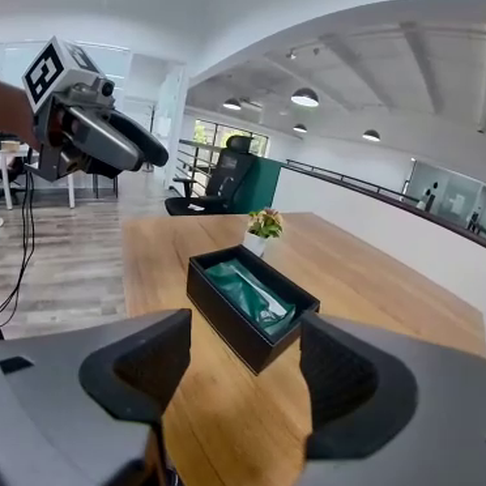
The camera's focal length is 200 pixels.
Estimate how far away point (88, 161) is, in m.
0.20
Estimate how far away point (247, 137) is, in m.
1.80
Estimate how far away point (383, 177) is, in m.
5.18
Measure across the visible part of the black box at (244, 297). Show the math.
Physical size ≈ 15.2 cm
Opposite edges: (215, 327), (274, 267)
Size in pixels = √((274 - 215)² + (327 - 267)²) = 84 px
